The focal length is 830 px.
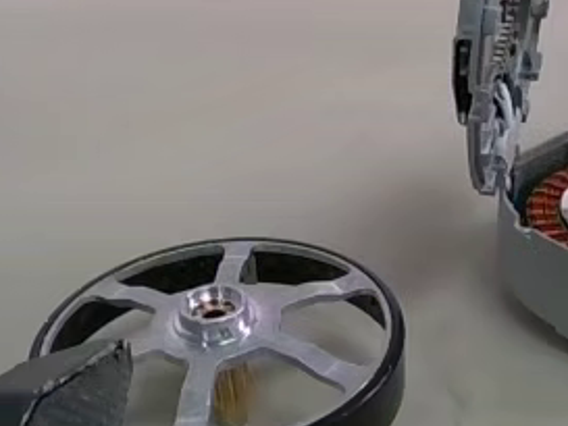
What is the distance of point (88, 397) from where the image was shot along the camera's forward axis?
0.088m

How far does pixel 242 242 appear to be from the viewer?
9.15 inches

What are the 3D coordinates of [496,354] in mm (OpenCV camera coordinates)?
(58, 38, 218)

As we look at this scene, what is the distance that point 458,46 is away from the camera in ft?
0.650

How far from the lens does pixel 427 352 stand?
0.728ft

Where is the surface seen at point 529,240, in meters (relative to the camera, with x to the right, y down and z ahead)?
(0.066, 0.007, 0.218)

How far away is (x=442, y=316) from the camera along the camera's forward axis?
0.773ft

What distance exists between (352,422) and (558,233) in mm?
88

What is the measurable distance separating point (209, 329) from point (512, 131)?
104 millimetres

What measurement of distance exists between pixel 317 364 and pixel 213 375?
0.079 ft

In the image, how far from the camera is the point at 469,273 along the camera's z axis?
253mm

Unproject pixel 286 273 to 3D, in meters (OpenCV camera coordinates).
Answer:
(0.001, 0.017, 0.231)

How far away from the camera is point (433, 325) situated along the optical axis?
0.764 feet

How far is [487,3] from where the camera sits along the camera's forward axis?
195 millimetres

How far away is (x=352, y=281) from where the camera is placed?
21.6 centimetres

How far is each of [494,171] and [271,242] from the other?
6.4 cm
